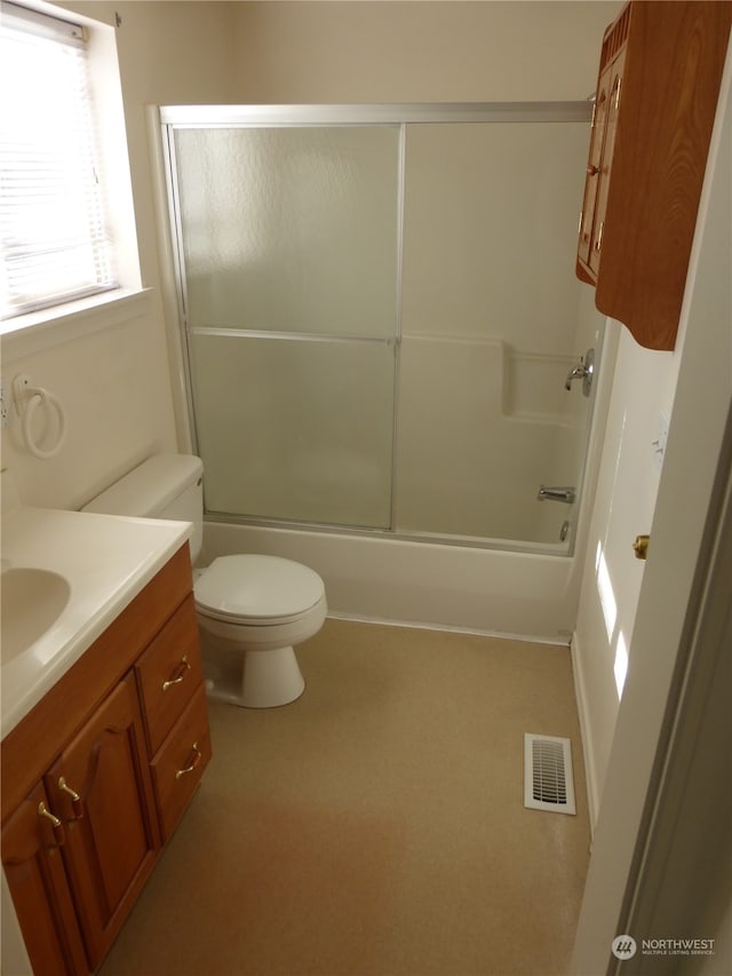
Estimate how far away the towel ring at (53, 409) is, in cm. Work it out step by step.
Endpoints: (41, 388), (41, 459)
Real span ≈ 18.1 cm
Span in pixels = 459 − 388 = 71 px
Focal length ≈ 720 px
Depth = focal length × real span ÷ span in pixels = 720 × 18.1 ÷ 71 = 183.5 cm
